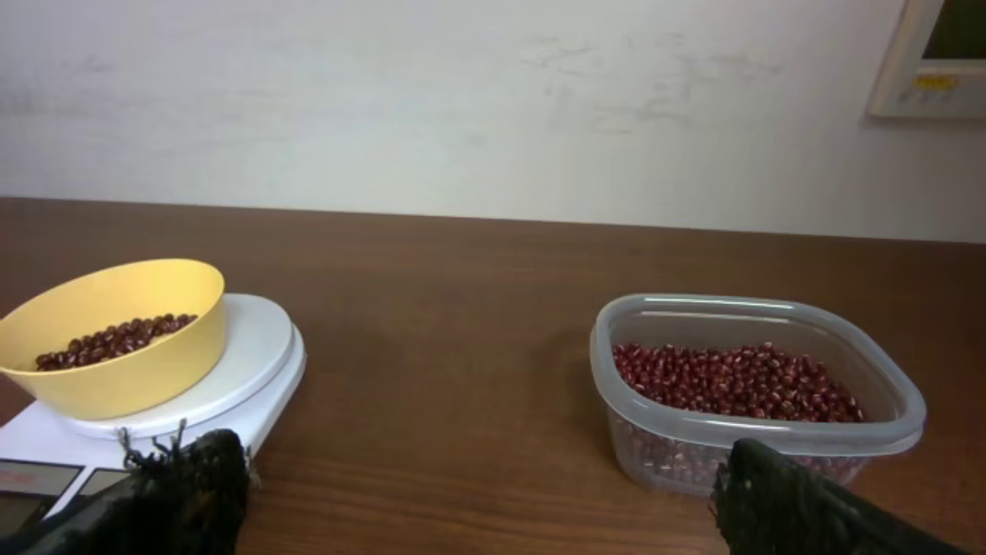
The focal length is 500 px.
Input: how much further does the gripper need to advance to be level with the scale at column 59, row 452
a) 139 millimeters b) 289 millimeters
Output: a
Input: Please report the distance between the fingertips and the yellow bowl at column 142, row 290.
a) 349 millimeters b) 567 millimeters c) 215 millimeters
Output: a
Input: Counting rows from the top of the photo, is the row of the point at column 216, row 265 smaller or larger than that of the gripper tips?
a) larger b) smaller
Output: b
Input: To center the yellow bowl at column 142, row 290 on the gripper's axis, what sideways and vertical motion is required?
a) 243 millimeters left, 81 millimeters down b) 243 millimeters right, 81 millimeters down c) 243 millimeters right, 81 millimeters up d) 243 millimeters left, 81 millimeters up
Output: a
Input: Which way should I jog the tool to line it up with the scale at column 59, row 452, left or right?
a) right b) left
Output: b
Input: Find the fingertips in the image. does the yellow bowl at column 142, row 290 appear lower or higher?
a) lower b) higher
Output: b
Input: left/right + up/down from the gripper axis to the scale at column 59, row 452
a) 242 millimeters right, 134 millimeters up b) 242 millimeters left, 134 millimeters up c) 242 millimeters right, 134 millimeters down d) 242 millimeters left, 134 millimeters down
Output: d
